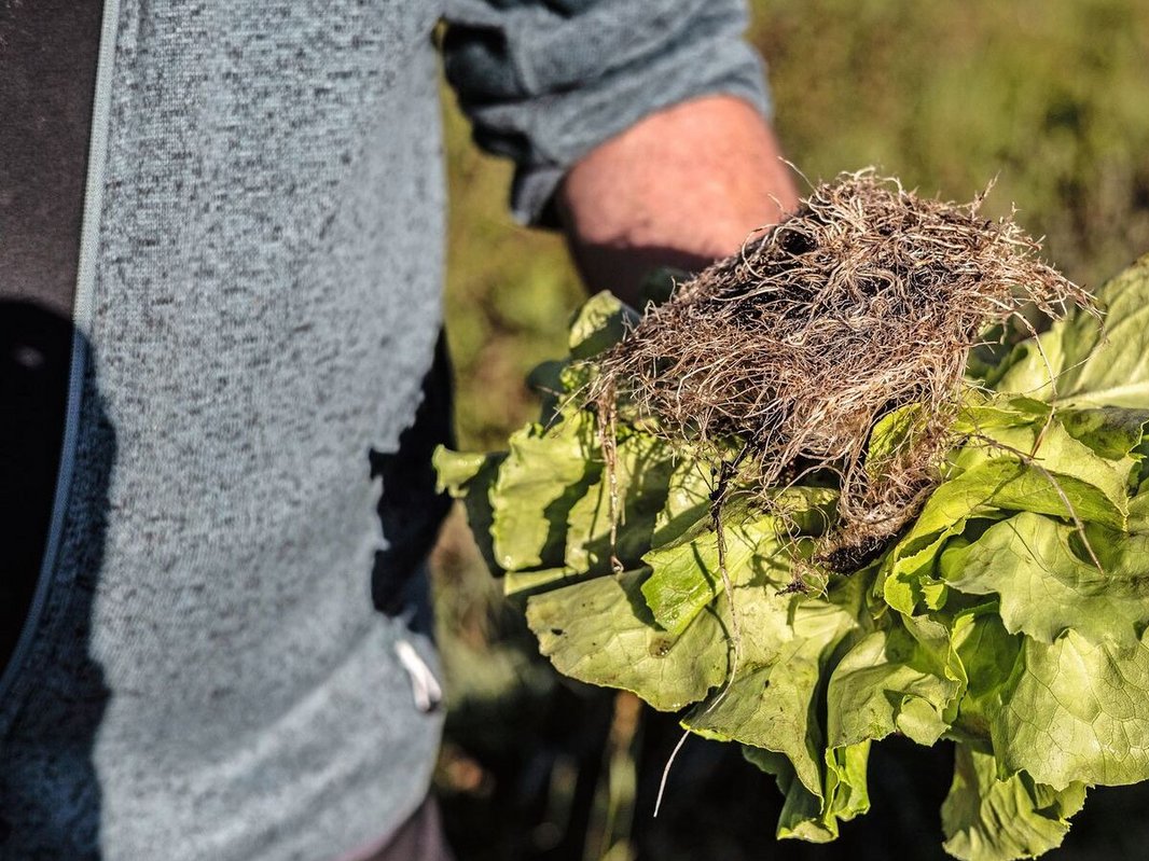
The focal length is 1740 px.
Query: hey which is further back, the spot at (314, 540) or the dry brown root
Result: the spot at (314, 540)
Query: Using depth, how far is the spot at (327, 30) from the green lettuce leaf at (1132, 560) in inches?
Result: approx. 13.8 inches
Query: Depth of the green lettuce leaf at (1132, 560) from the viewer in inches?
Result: approx. 22.7 inches
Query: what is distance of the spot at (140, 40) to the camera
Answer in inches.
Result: approx. 24.5 inches
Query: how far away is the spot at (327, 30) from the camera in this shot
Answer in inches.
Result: approx. 25.7 inches
